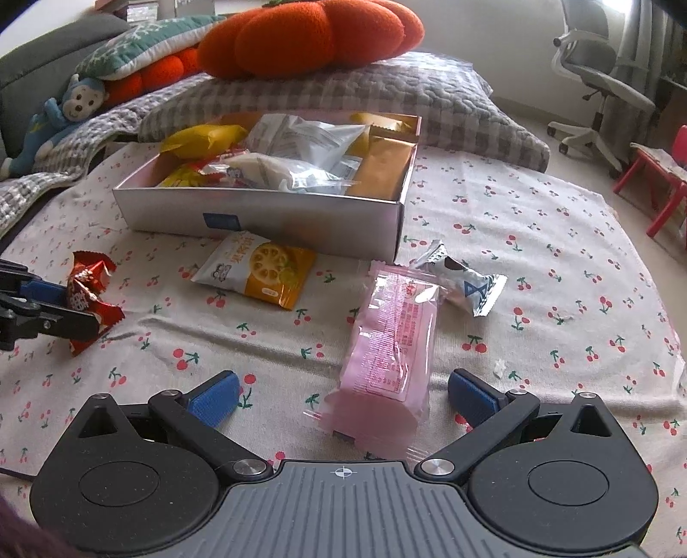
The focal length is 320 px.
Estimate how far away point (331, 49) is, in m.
0.32
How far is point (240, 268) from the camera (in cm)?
19.0
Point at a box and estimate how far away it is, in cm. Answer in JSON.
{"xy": [335, 225], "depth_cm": 19.6}
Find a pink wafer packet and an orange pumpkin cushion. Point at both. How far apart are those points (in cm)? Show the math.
Pink wafer packet: pixel (378, 405), depth ≈ 12.0 cm
Orange pumpkin cushion: pixel (290, 39), depth ≈ 30.5 cm
Offset in the image plane ≈ 37.6 cm
Depth offset = 30.5 − 12.0 = 18.5 cm
Total distance = √(offset in the image plane² + depth offset²) = √(37.6² + 18.5²) = 41.9 cm
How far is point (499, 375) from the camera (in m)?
0.15
